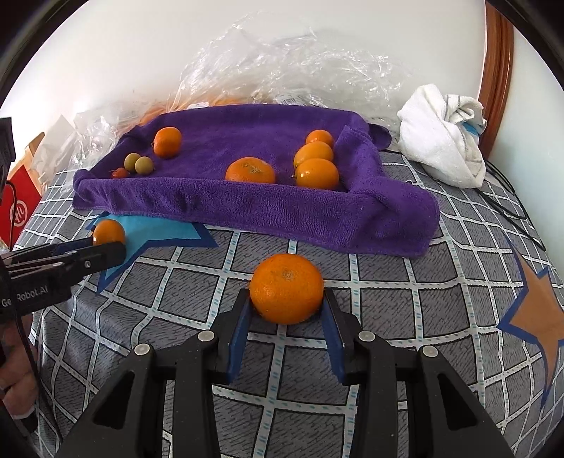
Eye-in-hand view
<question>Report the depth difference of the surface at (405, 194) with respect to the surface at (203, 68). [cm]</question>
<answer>About -17.6 centimetres</answer>
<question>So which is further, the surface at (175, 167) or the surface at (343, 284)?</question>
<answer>The surface at (175, 167)</answer>
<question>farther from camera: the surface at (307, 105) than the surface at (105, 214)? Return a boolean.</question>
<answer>True</answer>
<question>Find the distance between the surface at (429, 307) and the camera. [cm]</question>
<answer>About 11.5 centimetres</answer>
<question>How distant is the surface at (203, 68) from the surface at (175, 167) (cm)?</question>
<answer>About 26.3 centimetres</answer>
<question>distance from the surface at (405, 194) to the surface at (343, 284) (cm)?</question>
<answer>About 7.3 centimetres</answer>
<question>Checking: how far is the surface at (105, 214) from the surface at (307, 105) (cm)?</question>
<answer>About 31.5 centimetres</answer>
